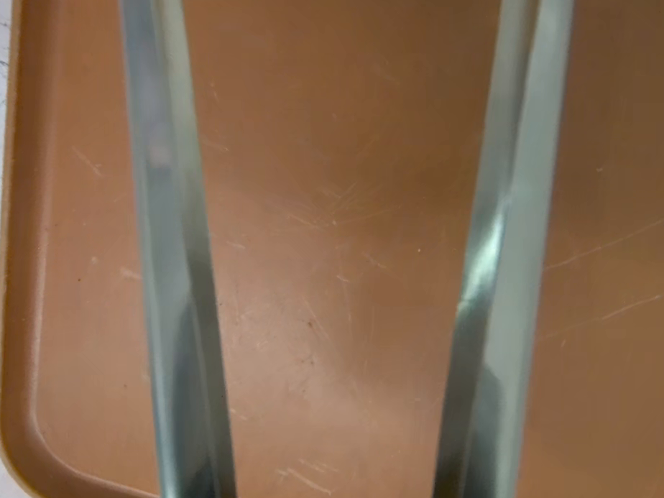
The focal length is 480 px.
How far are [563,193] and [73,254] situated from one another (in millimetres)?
176

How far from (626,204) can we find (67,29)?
194 millimetres

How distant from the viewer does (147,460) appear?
20.0cm

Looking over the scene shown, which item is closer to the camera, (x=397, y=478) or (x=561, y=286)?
(x=561, y=286)

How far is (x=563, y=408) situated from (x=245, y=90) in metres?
0.155

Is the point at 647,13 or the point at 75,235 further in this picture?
the point at 75,235

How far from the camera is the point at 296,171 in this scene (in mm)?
166

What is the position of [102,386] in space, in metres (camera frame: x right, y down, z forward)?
(-0.092, 0.051, 0.194)

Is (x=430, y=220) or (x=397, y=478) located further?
(x=397, y=478)

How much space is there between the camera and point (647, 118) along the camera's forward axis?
6.04 inches

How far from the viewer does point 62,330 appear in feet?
0.621

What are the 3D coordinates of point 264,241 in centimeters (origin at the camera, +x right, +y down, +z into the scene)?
(-2.4, -0.2, 17.3)

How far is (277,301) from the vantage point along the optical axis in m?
0.177

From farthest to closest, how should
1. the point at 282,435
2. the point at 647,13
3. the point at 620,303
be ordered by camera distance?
the point at 282,435 > the point at 620,303 > the point at 647,13

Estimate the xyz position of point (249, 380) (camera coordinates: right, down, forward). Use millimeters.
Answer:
(-32, 47, 186)

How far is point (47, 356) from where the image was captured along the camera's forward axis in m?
0.193

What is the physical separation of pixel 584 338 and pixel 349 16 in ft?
0.428

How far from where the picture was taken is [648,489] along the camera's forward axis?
0.184 m

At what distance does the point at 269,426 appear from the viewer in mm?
190

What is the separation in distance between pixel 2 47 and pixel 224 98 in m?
0.083

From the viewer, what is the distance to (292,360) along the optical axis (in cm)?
18.2

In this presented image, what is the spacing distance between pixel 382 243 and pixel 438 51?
61 mm

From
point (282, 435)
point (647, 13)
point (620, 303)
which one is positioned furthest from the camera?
point (282, 435)
